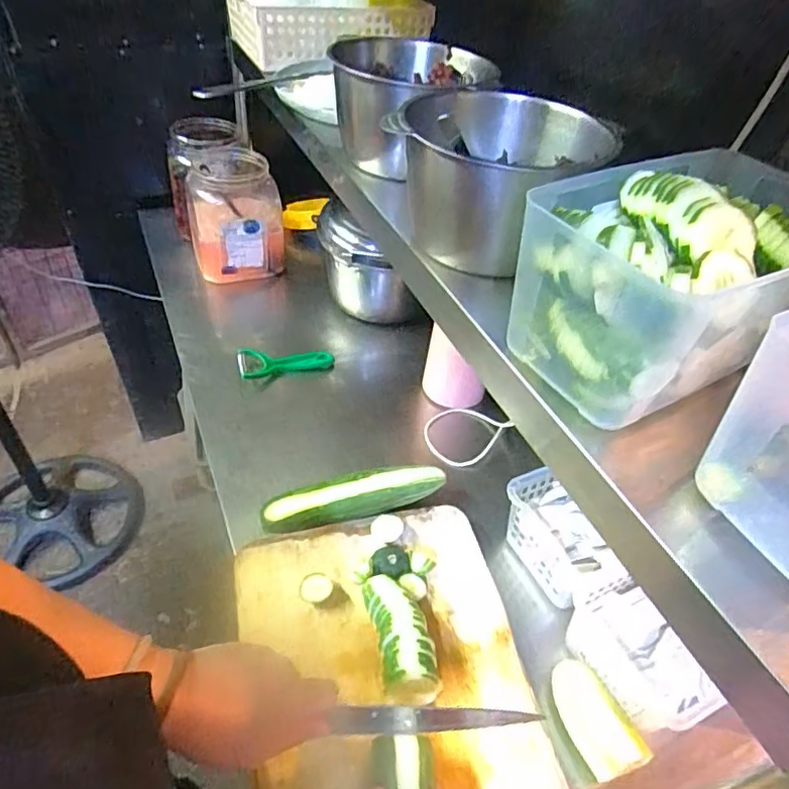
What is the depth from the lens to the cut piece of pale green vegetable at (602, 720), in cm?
48.8
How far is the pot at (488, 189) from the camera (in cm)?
47.8
